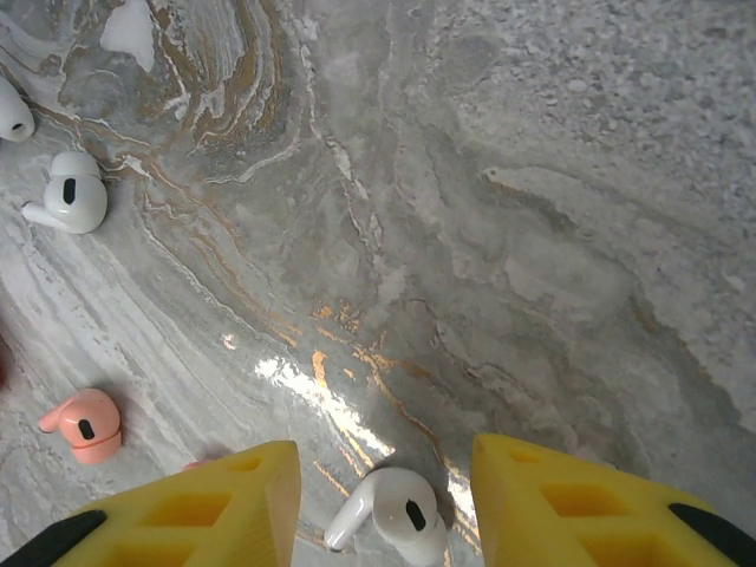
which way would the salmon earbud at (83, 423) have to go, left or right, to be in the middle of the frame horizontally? Right
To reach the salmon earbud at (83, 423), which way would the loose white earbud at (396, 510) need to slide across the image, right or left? Left
